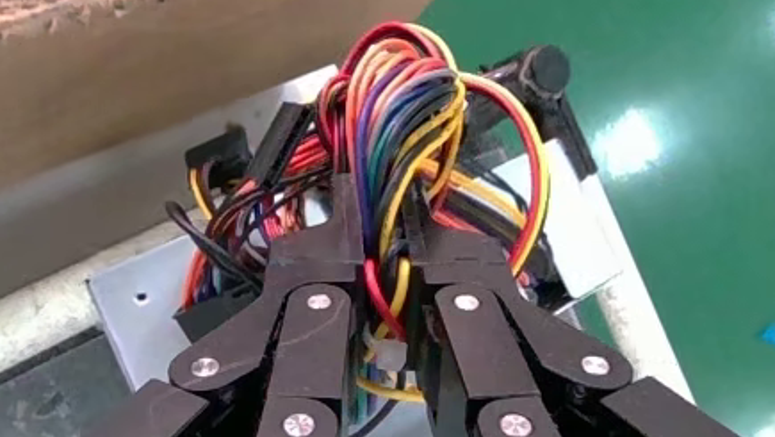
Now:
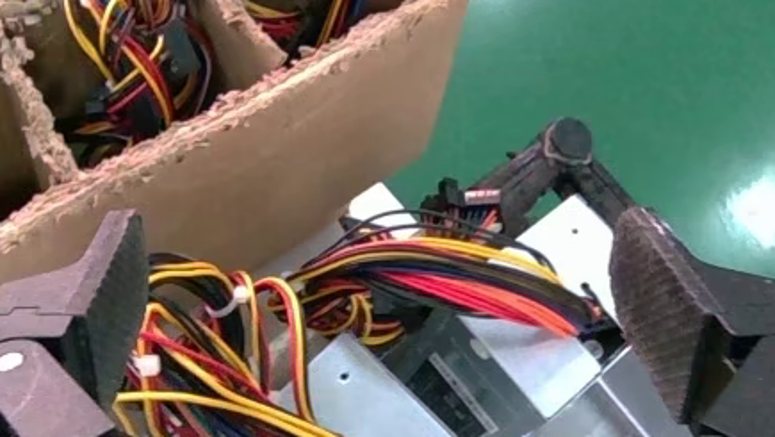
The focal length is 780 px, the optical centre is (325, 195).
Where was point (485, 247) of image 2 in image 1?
[469, 183]
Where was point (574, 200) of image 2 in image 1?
[552, 146]
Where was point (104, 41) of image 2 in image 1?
out of view
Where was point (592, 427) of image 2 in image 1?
hidden
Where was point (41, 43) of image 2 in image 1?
out of view
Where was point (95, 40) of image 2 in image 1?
out of view
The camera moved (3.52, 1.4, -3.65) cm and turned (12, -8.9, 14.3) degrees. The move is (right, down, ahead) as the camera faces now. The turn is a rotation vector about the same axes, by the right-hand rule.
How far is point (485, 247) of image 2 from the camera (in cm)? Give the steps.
In image 1: (469, 183)
Lens distortion: small
Corrected for the turn = (469, 183) rotated by (-12, 8.9, -14.3) degrees = (614, 296)
Disparity in x = 614 - 485 = 129 px
Pixels from centre = 614 - 325 = 289 px
Depth = (focal length * move right - pixels from centre * move ahead) / disparity = (780 * 3.52 - 289 * (-3.65)) / 129 = (2745.6 - (-1054.85)) / 129 = 3800.45 / 129 = 29.5 cm
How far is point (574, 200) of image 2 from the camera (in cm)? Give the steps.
In image 1: (552, 146)
Lens distortion: small
Corrected for the turn = (552, 146) rotated by (-12, 8.9, -14.3) degrees = (690, 237)
Disparity in x = 690 - 574 = 116 px
Pixels from centre = 690 - 325 = 365 px
Depth = (focal length * move right - pixels from centre * move ahead) / disparity = (780 * 3.52 - 365 * (-3.65)) / 116 = (2745.6 - (-1332.25)) / 116 = 4077.85 / 116 = 35.2 cm
